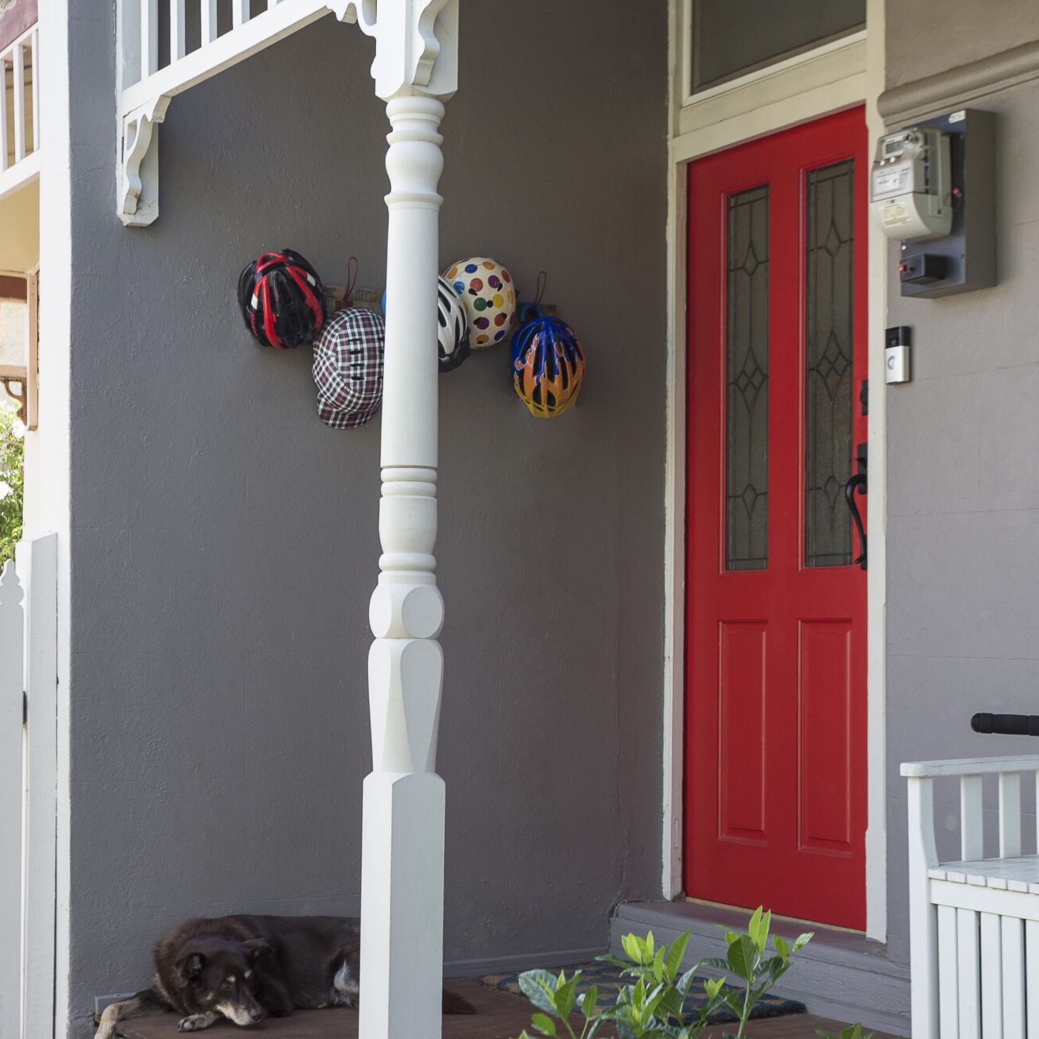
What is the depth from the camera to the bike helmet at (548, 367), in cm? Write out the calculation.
Edges: (537, 302), (537, 417)
Actual size across the line of sight ≈ 36.9 cm
Size in pixels = 417 - 302 = 115 px
Focal length ≈ 1700 px
Distance = focal length · actual size / size in pixels = 1700 · 36.9 / 115 = 545.5 cm
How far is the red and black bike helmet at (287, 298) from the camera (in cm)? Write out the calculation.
Edges: (282, 250), (282, 347)
Actual size across the line of sight ≈ 29.0 cm
Size in pixels = 347 - 250 = 97 px
Distance = focal length · actual size / size in pixels = 1700 · 29.0 / 97 = 508.2 cm
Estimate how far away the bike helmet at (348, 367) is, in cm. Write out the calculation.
Edges: (349, 307), (346, 428)
Actual size across the line of sight ≈ 36.7 cm
Size in pixels = √((349 - 346)² + (428 - 307)²) = 121 px
Distance = focal length · actual size / size in pixels = 1700 · 36.7 / 121 = 515.6 cm
